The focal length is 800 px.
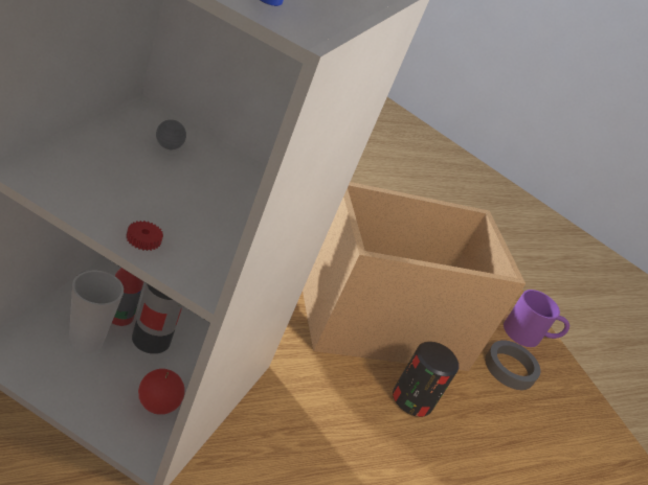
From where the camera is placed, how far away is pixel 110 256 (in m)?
0.880

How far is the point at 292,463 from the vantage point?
1.152m

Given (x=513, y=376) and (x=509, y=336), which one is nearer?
(x=513, y=376)

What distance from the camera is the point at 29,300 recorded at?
1.182 meters

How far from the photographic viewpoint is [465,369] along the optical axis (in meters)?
1.438

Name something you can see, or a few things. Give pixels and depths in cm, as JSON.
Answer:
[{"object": "gear", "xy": [144, 235], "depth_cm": 89.6}, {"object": "can", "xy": [425, 378], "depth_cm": 125.6}, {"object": "ball", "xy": [171, 134], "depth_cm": 104.0}]

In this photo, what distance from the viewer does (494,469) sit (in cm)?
127.7

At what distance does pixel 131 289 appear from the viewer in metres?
1.184

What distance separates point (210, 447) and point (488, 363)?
57.9cm

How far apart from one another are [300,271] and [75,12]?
43.5 centimetres

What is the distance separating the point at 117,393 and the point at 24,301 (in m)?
0.198

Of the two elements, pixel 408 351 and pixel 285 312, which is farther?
pixel 408 351

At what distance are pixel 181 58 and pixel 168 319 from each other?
1.230ft

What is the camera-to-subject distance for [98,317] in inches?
43.83

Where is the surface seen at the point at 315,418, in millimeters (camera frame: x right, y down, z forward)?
(-13, 273, 1233)

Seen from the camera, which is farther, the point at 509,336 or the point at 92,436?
the point at 509,336

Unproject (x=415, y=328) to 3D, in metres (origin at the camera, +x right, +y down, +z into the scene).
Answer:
(0.154, 0.146, 1.349)

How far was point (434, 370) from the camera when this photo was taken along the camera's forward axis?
124.5 cm
